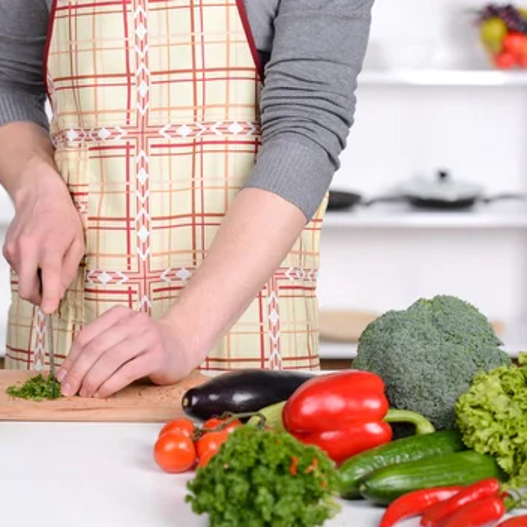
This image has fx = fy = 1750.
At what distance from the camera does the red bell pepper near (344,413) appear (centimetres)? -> The camera is 165.7 centimetres from the red bell pepper near (344,413).
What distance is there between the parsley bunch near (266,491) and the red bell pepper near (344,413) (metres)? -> It's about 0.239 metres.
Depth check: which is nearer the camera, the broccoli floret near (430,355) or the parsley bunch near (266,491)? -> The nearer one is the parsley bunch.
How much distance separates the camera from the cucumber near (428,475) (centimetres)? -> Close to 158.1 centimetres.
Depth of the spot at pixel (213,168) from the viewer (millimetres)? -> 2207 millimetres, roughly.
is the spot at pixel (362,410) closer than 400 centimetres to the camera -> yes
